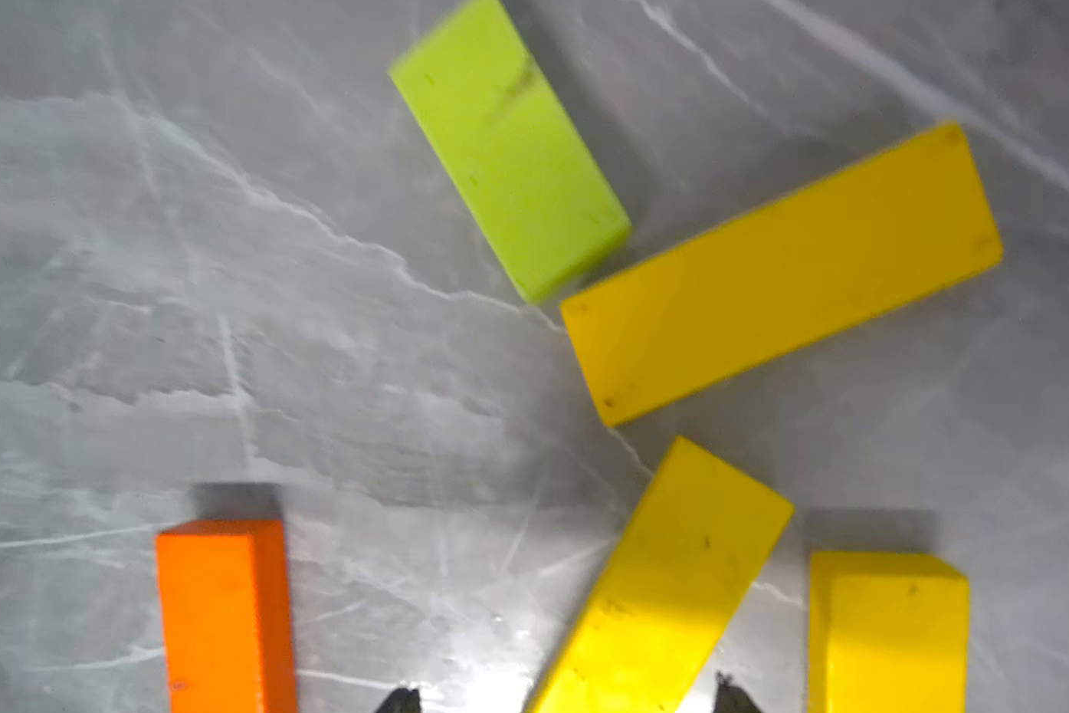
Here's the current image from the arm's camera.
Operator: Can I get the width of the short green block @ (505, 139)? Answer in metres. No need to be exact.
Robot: Best guess: 0.03 metres.
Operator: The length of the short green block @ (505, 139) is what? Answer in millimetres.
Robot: That's around 63 millimetres.
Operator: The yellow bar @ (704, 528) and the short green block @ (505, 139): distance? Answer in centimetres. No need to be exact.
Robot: Estimated: 10 centimetres.
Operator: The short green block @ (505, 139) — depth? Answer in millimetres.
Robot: Roughly 120 millimetres from the viewpoint.
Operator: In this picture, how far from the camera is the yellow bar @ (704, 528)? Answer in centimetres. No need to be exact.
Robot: Approximately 12 centimetres.
